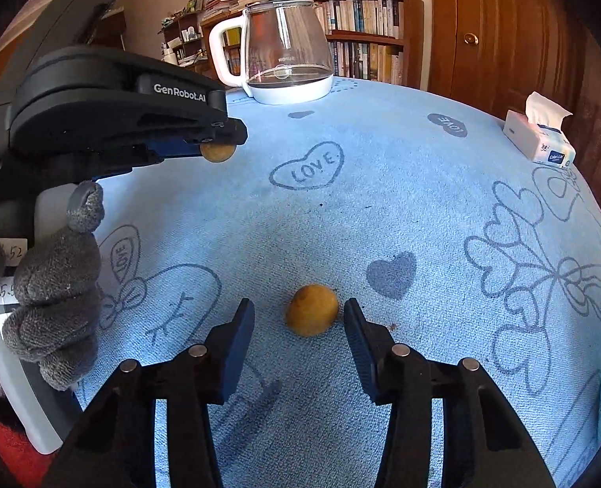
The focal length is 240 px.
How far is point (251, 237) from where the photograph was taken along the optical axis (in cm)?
17.0

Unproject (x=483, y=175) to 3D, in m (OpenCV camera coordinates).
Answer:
(0.193, -0.072, 0.194)

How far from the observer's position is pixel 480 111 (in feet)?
1.026

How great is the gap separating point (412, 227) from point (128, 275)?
221mm

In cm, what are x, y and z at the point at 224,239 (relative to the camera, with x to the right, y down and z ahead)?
(-5.6, -0.4, 17.1)

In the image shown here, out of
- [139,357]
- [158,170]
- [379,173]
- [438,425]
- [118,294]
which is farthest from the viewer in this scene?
[158,170]

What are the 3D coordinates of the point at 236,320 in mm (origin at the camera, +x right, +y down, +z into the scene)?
(-27, 32, 96)

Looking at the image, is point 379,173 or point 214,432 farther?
point 379,173

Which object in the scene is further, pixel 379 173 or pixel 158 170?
pixel 158 170

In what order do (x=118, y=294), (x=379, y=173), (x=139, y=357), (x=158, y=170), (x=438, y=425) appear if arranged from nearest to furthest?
(x=438, y=425)
(x=139, y=357)
(x=118, y=294)
(x=379, y=173)
(x=158, y=170)

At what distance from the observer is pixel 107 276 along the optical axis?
15.4 centimetres

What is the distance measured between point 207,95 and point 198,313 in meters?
0.120

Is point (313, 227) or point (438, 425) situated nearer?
point (438, 425)

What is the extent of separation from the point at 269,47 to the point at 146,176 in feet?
0.875

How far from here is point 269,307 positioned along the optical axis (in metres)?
0.136

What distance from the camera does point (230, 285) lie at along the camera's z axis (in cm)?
14.7

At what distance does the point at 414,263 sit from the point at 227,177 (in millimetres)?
178

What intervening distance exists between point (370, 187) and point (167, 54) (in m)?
2.548

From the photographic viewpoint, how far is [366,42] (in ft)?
2.781

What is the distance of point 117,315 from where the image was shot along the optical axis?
0.434ft

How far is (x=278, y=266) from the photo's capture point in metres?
0.154

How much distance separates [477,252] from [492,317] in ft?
0.170

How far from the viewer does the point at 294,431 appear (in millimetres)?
91
